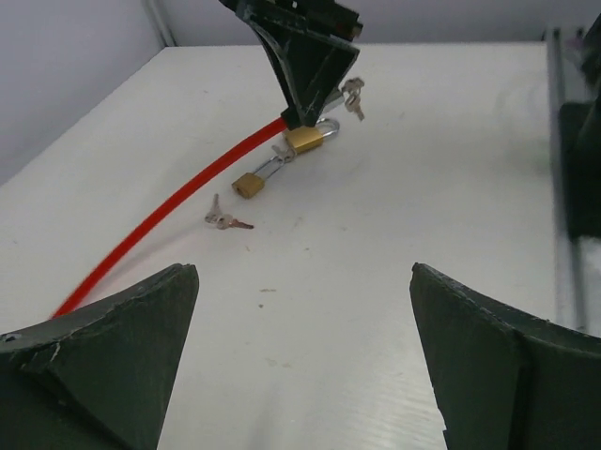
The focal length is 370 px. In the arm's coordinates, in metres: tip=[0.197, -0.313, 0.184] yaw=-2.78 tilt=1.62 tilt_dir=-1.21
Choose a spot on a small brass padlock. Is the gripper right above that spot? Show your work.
Small brass padlock: at (303, 140)
Where the gripper would land: (342, 403)
Error right in the picture ≈ -0.027 m
Error up in the picture ≈ 0.300 m
Picture right, in the arm's axes = (cos(yaw), sin(yaw)) = (cos(-2.78), sin(-2.78)) = (-0.935, -0.354)
Picture up, in the arm's axes = (-sin(yaw), cos(yaw)) = (0.354, -0.935)
Move = error right * picture right + error up * picture up = -0.027 * (-0.935, -0.354) + 0.300 * (0.354, -0.935) = (0.131, -0.271) m
Goal = tip + move = (0.197, -0.313) + (0.131, -0.271) = (0.328, -0.584) m
Distance to move = sqrt(0.131^2 + (-0.271)^2) = 0.301 m
Lined up (within 0.02 m)? 0.301 >= 0.02, so no
